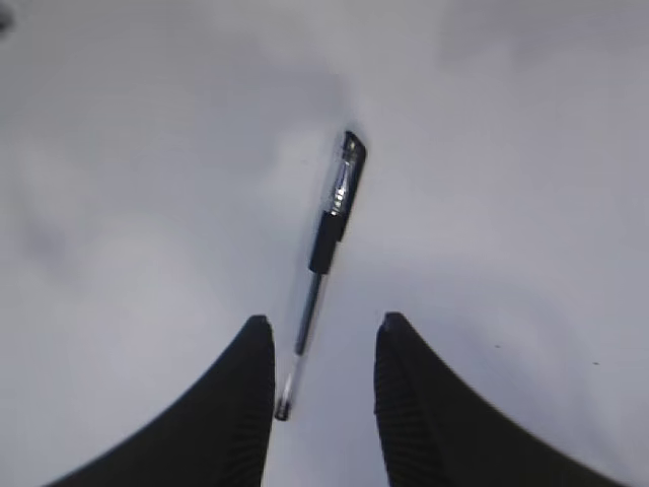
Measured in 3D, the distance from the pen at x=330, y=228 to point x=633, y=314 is 16 centimetres.
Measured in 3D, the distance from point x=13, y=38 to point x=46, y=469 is 23 centimetres.
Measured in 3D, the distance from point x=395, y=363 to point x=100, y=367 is 22 centimetres.
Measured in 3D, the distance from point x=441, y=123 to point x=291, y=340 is 13 centimetres.
